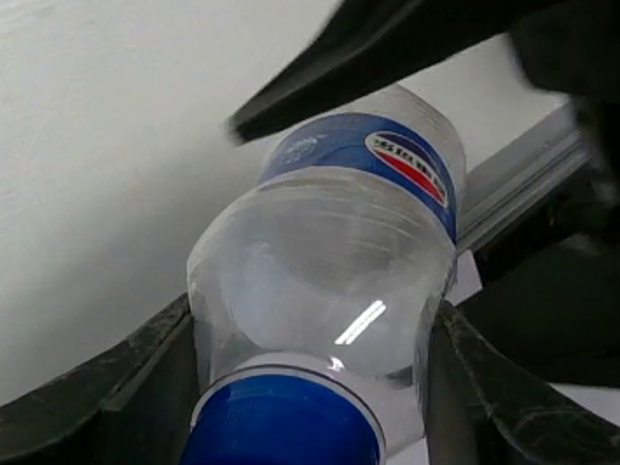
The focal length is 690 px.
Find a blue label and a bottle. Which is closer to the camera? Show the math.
Blue label: pixel (376, 145), depth: about 16.4 cm
Bottle: pixel (316, 280), depth: about 12.3 cm
Comparison: 12.3 < 16.4
Closer: bottle
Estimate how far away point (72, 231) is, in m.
0.36
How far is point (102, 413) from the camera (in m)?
0.08
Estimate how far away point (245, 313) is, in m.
0.12
